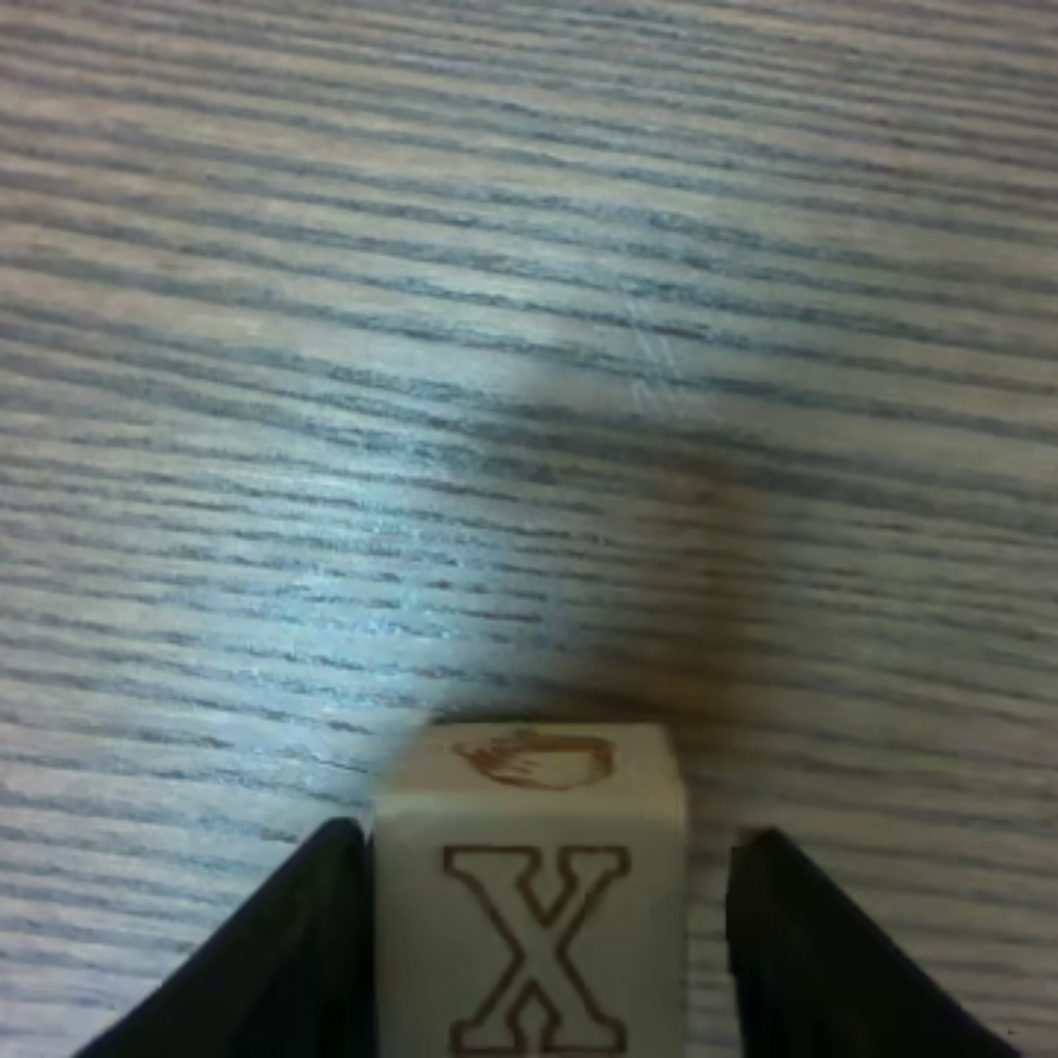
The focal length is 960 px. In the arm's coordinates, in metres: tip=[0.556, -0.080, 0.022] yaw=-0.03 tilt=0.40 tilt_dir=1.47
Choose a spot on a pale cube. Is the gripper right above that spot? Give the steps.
Pale cube: at (524, 912)
Where the gripper would land: (574, 875)
Offset right in the image ≈ -0.005 m
Offset up in the image ≈ 0.001 m
Image right, in the arm's axes = (cos(yaw), sin(yaw)) = (cos(-0.03), sin(-0.03)) = (1.000, -0.030)
Image up, in the arm's axes = (-sin(yaw), cos(yaw)) = (0.030, 1.000)
Move = offset right × image right + offset up × image up = -0.005 × (1.000, -0.030) + 0.001 × (0.030, 1.000) = (-0.005, 0.001) m
Goal = tip + move = (0.556, -0.080) + (-0.005, 0.001) = (0.551, -0.079) m
Length of the move = √((-0.005)² + 0.001²) = 0.005 m
Lined up (within 0.02 m)? 0.005 < 0.02, so yes
